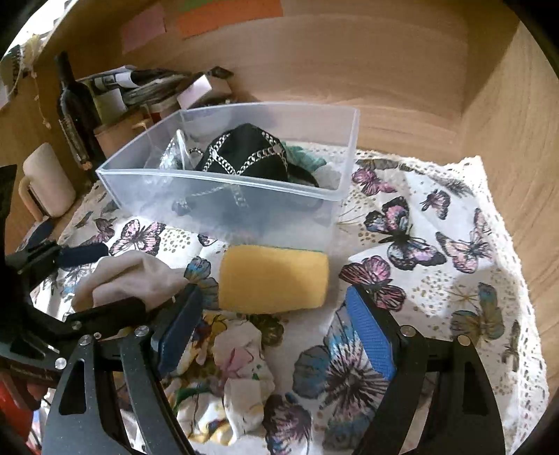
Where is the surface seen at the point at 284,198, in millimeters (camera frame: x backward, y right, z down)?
(-115, 6, -18)

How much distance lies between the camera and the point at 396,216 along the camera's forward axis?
175 millimetres

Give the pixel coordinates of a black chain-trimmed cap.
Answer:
(244, 150)

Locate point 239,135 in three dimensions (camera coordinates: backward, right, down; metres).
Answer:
(-0.173, -0.030, -0.084)

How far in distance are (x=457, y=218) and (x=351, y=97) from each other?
0.839 feet

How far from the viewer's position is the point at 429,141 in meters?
0.289

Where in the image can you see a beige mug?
(48, 182)

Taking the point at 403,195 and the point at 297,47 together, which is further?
the point at 297,47

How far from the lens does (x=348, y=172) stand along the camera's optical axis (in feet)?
0.372

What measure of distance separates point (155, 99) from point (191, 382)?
0.384 meters

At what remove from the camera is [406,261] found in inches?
5.68

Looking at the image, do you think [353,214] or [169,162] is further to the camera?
[169,162]

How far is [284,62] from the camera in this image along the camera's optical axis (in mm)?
277

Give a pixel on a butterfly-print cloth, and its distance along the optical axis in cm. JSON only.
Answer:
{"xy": [436, 245], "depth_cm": 15.0}

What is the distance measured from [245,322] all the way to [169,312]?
54mm

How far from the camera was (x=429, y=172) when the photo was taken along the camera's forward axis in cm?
21.6

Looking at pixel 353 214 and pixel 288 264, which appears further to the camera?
pixel 353 214

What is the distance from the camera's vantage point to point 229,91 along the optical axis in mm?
325

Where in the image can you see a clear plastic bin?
(307, 209)

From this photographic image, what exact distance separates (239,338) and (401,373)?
0.290 feet

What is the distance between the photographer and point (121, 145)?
24.2 cm

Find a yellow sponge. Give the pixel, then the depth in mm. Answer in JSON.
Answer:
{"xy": [274, 278], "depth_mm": 116}

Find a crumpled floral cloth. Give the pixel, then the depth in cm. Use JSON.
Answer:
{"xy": [241, 377], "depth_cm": 9.3}
